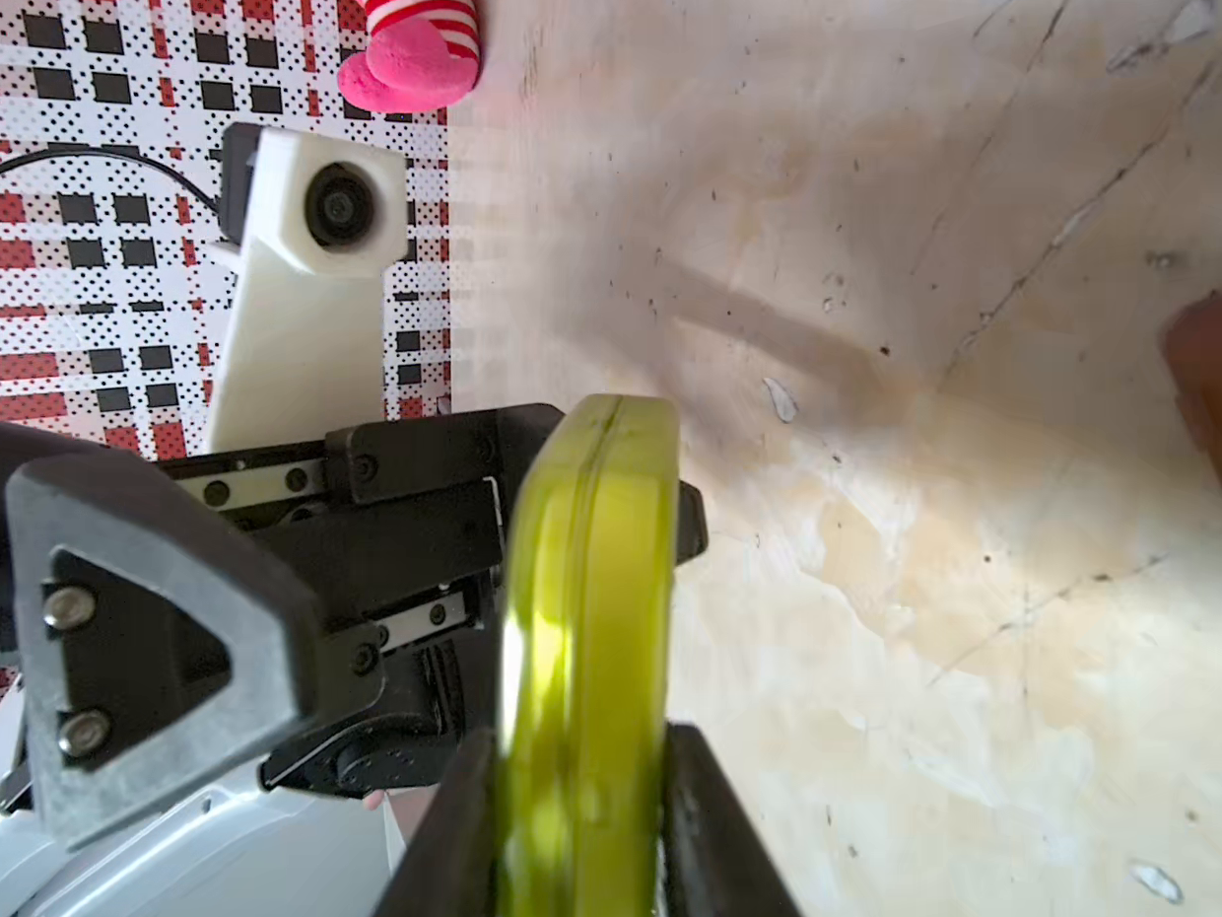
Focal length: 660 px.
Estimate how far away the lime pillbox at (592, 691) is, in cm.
8.2
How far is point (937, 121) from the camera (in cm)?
15.0
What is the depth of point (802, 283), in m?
0.193
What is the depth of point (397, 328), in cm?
61.6
